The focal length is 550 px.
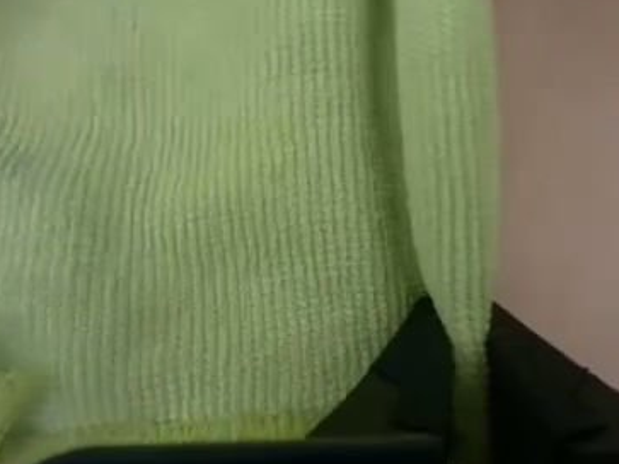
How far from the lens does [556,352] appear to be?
7.5 centimetres

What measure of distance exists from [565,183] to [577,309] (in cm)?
2.3

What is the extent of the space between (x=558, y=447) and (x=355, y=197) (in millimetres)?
73

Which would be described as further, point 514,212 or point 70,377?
point 70,377

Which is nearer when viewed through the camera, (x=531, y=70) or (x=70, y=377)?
(x=531, y=70)

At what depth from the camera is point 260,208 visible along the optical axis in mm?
124

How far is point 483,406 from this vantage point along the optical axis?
0.083 metres

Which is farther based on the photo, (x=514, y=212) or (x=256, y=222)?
(x=256, y=222)

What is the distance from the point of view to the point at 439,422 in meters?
0.060

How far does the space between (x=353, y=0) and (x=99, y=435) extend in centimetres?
10.7

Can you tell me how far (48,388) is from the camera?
12.8 centimetres

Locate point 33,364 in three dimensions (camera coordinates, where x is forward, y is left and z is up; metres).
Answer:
(0.130, 0.058, -0.029)

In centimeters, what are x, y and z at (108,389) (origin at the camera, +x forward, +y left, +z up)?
(12.6, 4.2, -3.4)

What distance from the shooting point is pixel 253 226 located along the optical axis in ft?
0.409

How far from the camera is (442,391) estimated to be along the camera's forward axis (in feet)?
0.222

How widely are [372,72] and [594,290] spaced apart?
0.212 feet

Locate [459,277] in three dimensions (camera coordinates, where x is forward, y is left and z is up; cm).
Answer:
(9.8, -2.7, -0.8)

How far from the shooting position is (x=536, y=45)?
98 mm

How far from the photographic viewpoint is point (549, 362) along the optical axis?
0.072 m
